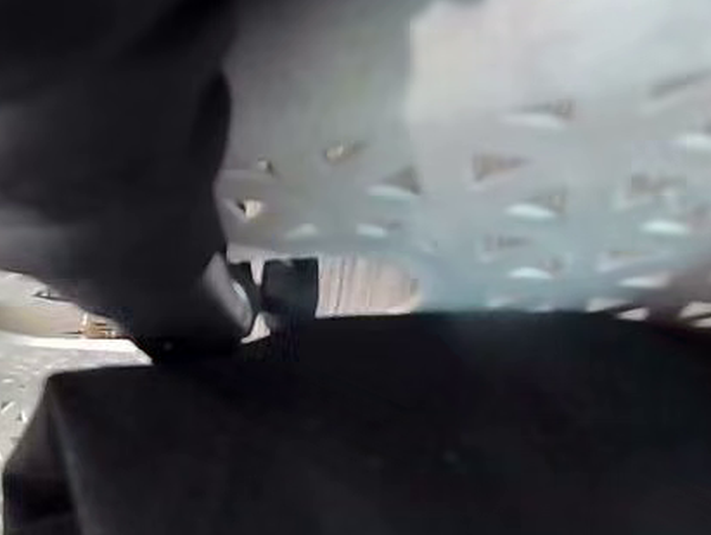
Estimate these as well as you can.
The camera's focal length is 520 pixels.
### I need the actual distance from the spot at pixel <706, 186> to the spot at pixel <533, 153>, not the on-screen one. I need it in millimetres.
29 millimetres.

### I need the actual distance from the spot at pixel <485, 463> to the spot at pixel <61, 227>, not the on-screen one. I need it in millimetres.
84 millimetres.

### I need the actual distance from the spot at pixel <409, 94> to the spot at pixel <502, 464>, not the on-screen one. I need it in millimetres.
71 millimetres.

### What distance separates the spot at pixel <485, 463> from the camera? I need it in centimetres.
10.3 centimetres.

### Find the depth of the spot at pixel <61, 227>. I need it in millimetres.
60 millimetres.

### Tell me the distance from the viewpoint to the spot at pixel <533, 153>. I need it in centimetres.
8.3 centimetres.

